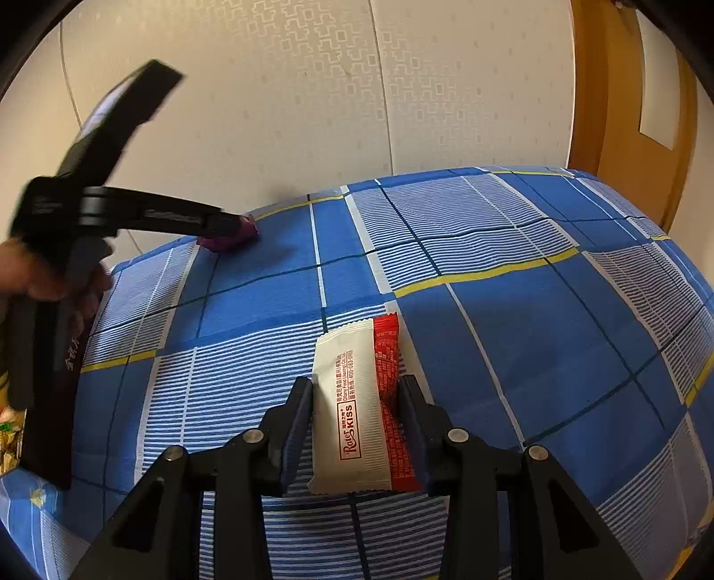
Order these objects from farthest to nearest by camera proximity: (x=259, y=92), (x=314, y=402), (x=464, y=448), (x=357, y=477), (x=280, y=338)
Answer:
(x=259, y=92) > (x=280, y=338) > (x=314, y=402) > (x=357, y=477) > (x=464, y=448)

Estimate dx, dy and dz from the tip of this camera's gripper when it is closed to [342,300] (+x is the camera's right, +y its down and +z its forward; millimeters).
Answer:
(-9, -44, 47)

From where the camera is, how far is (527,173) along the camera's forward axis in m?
0.28

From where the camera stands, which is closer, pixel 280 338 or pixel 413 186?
pixel 280 338

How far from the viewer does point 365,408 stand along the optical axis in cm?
10.8

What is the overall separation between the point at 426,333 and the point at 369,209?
150 mm

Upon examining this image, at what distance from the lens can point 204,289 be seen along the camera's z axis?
0.21m

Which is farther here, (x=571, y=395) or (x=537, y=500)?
(x=571, y=395)

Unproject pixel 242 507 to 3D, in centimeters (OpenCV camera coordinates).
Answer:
(-2.6, 4.6, 4.9)

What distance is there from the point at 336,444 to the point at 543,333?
130mm

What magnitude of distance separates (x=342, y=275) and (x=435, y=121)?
271 mm

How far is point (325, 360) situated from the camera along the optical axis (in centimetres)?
13.1

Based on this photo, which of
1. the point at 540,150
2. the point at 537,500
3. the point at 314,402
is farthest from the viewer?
the point at 540,150

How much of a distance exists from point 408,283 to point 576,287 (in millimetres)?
129

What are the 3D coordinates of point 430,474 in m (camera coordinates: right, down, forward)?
(0.021, 0.046, 0.065)

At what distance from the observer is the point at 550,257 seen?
0.17 metres

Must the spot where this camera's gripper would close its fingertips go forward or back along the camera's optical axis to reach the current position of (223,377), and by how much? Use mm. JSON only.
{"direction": "forward", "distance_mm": 19}

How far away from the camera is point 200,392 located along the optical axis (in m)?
0.14

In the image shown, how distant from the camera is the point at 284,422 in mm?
84

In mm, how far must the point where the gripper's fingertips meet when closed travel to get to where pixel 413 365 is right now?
32

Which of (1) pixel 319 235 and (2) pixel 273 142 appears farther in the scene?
(2) pixel 273 142

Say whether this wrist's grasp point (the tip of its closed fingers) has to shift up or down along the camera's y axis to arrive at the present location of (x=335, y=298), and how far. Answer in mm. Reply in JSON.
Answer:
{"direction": "up", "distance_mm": 45}

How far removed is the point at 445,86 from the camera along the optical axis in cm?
25.0

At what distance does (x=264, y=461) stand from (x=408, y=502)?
65 millimetres

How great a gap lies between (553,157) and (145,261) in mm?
663

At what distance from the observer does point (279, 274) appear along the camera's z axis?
0.20m

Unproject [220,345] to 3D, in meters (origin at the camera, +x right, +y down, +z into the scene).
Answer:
(-0.089, 0.022, 0.166)
